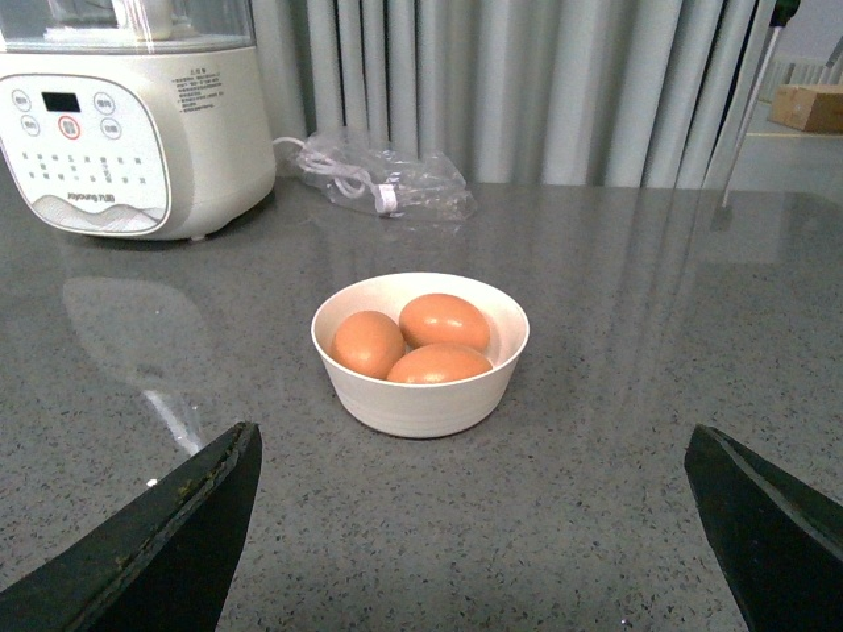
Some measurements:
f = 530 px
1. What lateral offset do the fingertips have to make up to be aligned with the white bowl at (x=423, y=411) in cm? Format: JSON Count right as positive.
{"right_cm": -0.8}
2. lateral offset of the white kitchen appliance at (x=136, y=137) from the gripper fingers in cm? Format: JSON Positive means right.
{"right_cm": -24.4}
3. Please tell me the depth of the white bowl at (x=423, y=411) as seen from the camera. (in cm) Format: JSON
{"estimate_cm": 25.8}
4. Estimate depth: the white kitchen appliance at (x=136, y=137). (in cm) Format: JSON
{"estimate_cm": 42.5}
